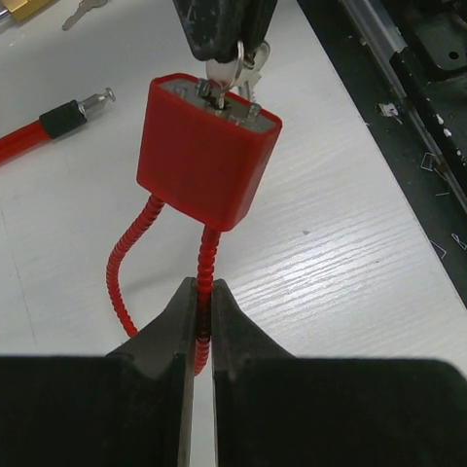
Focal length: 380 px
* **the red lock width across:** 33 millimetres
* **measured depth of the red lock:** 92 millimetres
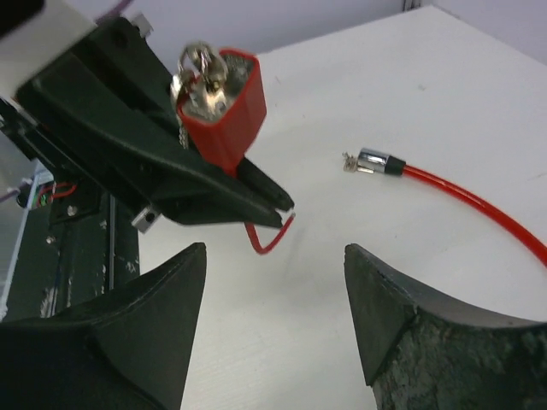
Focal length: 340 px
* **the lock @ (217, 97) width across:** 35 millimetres
* **measured depth of the lock @ (217, 97):** 108 millimetres
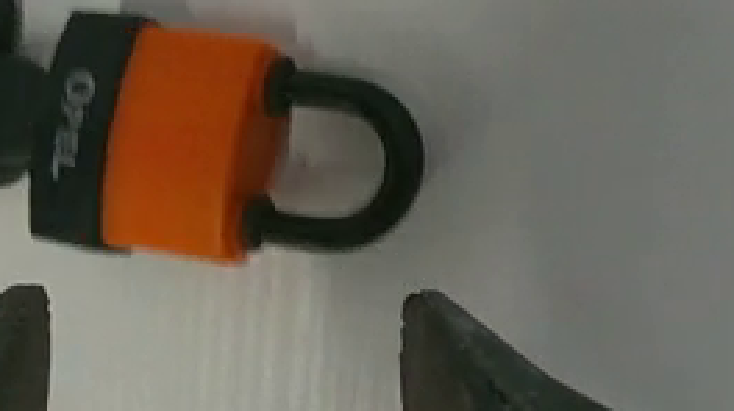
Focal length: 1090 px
* **the padlock width across:** 40 millimetres
* **measured depth of the padlock:** 195 millimetres
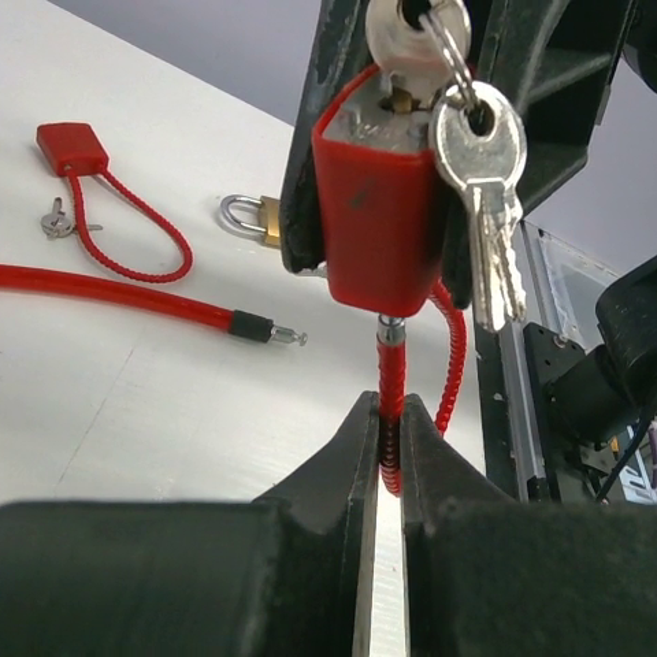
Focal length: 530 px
* **the red padlock width across:** 18 millimetres
* **measured depth of the silver key @ (482, 167):** 71 millimetres
